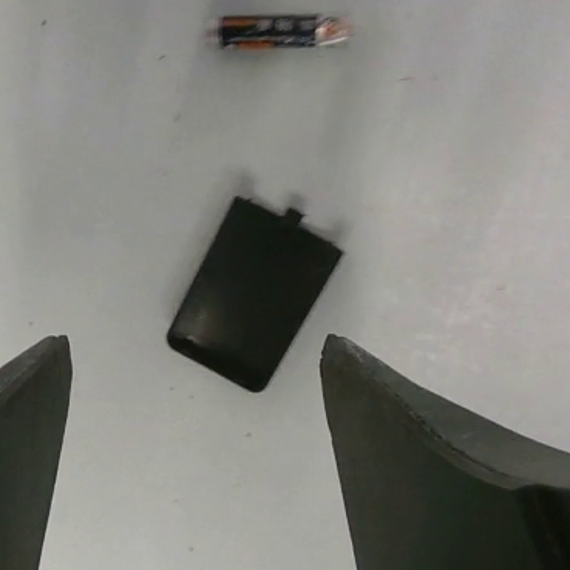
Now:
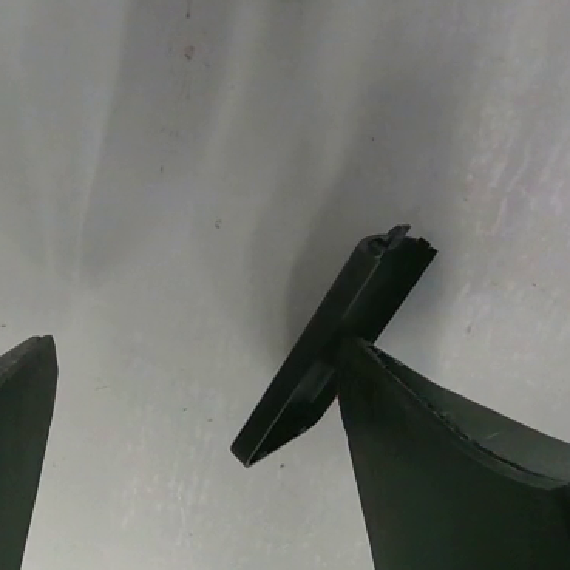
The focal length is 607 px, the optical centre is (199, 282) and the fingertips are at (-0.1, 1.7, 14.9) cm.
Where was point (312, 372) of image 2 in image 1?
[266, 347]
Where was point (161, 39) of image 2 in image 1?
[157, 107]
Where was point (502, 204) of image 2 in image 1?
[399, 221]
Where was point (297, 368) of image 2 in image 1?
[255, 344]
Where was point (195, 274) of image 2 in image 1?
[181, 278]
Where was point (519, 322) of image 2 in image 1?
[419, 309]
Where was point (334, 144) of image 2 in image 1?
[278, 178]
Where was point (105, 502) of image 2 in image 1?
[106, 475]
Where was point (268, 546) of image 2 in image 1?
[239, 509]
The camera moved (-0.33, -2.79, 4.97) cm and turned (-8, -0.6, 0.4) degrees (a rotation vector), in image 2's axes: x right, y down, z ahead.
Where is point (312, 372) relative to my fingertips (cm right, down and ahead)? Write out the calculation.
Same point in image 1: (266, 347)
Lens distortion: small
Without the rotation = (266, 347) rotated by (8, 0.6, -0.4) degrees = (272, 262)
Shift in y = 262 − 372 = -110 px
Pixels from centre = 262 − 282 = -20 px
Depth = (focal length × move down − pixels from centre × move ahead) / shift = (607 × (-2.79) − (-20) × 4.97) / (-110) = (-1693.53 − (-99.4)) / (-110) = -1594.13 / (-110) = 14.5 cm
Right of the camera = (x − centre x) × depth / focal length = (312 − 199) × 14.5 / 607 = 2.7 cm
Down from the camera = (y − centre y) × depth / focal length = (372 − 282) × 14.5 / 607 = 2.1 cm
Offset = (right, down, depth) − fingertips = (2.7, 2.1, 14.5) − (-0.1, 1.7, 14.9) = (2.8, 0.4, -0.4) cm
Would the fingertips close on that exact spot? maybe
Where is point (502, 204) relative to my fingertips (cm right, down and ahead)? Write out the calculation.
Same point in image 1: (399, 221)
Lens distortion: small
Without the rotation = (399, 221) rotated by (8, 0.6, -0.4) degrees = (410, 132)
Shift in x = 410 − 502 = -92 px
Pixels from centre = 410 − 199 = 211 px
Depth = (focal length × move right − pixels from centre × move ahead) / shift = (607 × (-0.33) − 211 × 4.97) / (-92) = (-200.31 − 1048.67) / (-92) = -1248.98 / (-92) = 13.6 cm
Right of the camera = (x − centre x) × depth / focal length = (502 − 199) × 13.6 / 607 = 6.8 cm
Down from the camera = (y − centre y) × depth / focal length = (204 − 282) × 13.6 / 607 = -1.7 cm
Offset = (right, down, depth) − fingertips = (6.8, -1.7, 13.6) − (-0.1, 1.7, 14.9) = (6.9, -3.4, -1.3) cm
Would the fingertips close on that exact spot? no
